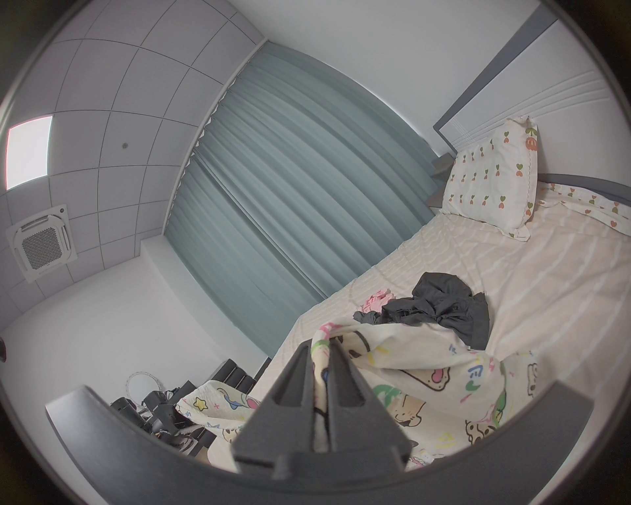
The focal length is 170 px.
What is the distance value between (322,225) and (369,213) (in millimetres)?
444

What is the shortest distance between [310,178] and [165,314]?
9.612 ft

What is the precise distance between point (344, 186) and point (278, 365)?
1.513 metres

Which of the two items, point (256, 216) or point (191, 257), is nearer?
point (256, 216)

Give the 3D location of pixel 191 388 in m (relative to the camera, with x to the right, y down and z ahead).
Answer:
(-1.528, 1.664, 1.445)

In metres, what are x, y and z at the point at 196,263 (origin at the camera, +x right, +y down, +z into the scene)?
(-1.861, 0.160, 2.327)

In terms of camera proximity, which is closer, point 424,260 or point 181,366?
point 424,260

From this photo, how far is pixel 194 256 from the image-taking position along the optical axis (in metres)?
2.293

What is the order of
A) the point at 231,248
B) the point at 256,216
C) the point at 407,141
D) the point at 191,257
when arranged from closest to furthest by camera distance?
1. the point at 407,141
2. the point at 256,216
3. the point at 231,248
4. the point at 191,257

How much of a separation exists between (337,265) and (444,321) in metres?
1.293

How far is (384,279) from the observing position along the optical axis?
936 mm

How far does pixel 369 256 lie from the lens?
5.041 feet

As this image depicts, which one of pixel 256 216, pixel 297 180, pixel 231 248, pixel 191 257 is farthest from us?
pixel 191 257

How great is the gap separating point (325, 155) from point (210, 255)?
1969 mm

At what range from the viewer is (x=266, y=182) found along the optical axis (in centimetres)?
160.3

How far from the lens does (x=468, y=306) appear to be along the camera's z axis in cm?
32.2

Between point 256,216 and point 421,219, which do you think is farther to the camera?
point 256,216

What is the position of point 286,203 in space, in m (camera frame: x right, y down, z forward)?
(-0.276, -0.487, 1.615)

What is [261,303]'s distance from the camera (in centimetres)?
213.6

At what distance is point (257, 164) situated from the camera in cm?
157.1

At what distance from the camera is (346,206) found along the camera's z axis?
1.468 meters

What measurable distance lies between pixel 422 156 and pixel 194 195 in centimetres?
266.3

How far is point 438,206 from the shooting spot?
1.086 meters
